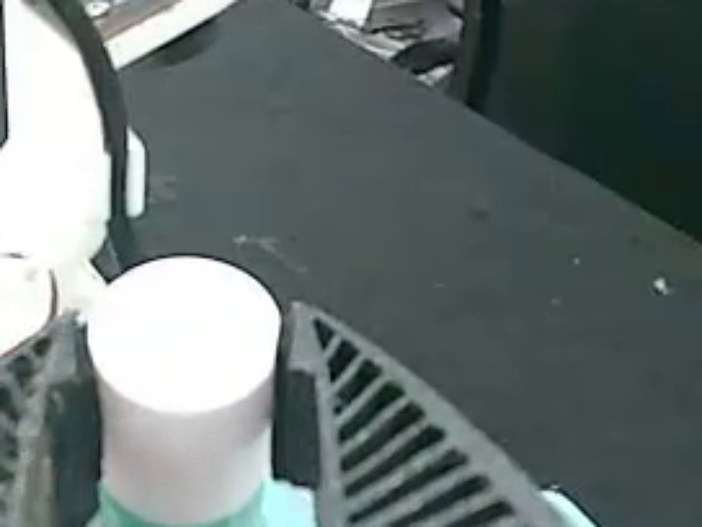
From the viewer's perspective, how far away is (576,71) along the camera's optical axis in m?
0.752

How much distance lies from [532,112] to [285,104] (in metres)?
0.253

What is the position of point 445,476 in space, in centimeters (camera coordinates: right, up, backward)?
(0.8, -1.8, -10.2)

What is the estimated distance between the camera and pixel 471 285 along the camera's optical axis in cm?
49.3

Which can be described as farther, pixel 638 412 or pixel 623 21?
pixel 623 21

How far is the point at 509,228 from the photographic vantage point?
53.2cm

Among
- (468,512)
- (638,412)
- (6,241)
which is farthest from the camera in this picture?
(638,412)

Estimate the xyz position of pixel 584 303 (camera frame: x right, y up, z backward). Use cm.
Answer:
(9.6, -1.6, -49.7)

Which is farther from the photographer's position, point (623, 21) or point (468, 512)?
point (623, 21)

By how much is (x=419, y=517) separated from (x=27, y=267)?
0.082 meters

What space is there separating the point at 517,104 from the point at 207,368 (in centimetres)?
69.4

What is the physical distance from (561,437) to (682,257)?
143 mm

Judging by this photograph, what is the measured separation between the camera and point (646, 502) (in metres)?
0.415

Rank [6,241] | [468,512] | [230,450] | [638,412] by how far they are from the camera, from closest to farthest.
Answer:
[468,512] < [230,450] < [6,241] < [638,412]

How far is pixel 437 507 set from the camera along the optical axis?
0.099 metres

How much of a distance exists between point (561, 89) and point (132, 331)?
2.209 feet

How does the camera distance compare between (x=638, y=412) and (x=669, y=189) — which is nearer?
(x=638, y=412)

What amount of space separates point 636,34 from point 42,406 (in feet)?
2.170

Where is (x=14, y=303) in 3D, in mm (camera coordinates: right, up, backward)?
(-46, -6, -157)

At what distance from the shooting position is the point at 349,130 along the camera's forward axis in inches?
22.63

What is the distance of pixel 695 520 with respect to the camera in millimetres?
413

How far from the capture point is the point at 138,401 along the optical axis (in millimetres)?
117

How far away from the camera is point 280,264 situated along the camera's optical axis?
48.0 centimetres
